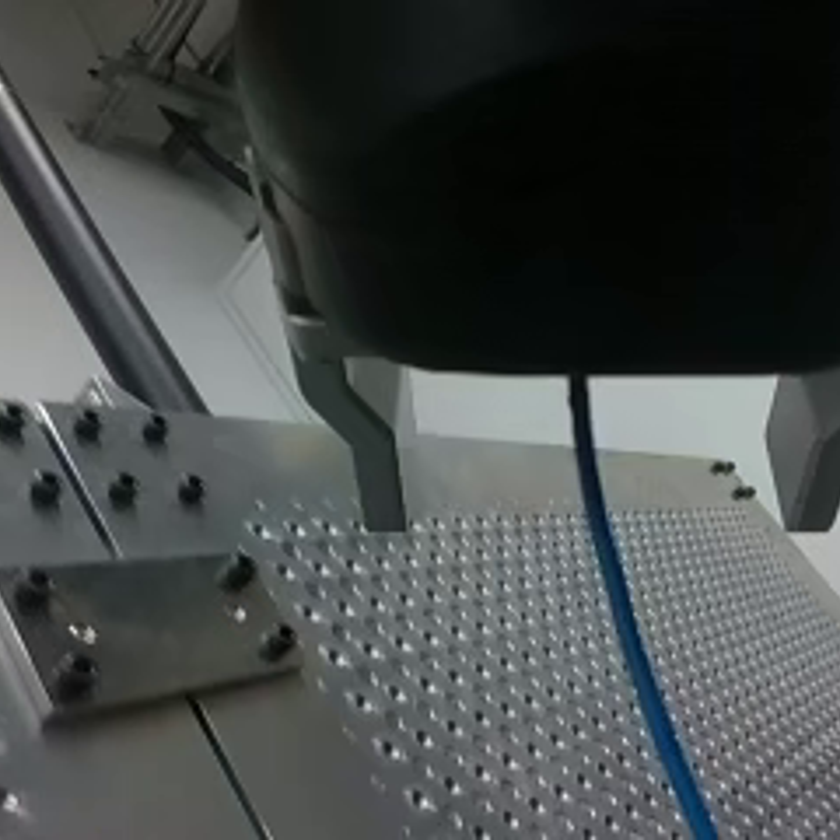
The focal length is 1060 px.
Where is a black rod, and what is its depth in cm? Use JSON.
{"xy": [124, 334], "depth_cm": 49.9}
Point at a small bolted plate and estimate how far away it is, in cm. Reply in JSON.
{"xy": [127, 635], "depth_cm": 32.0}
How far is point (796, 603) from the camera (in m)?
0.83
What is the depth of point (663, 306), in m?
0.09
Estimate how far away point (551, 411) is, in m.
1.65
